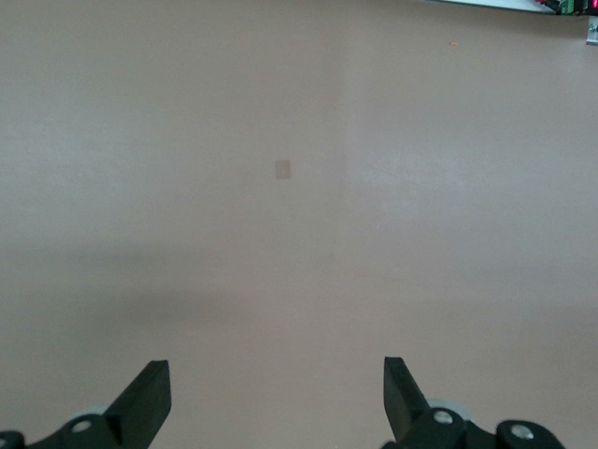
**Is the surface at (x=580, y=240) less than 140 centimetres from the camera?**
yes

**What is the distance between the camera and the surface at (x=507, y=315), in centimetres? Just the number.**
61.3

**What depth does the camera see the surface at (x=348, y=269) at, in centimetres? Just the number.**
58.9

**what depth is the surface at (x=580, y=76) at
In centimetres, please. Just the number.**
59.2

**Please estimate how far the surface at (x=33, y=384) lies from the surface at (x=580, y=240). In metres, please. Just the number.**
0.930

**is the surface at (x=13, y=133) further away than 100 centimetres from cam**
no

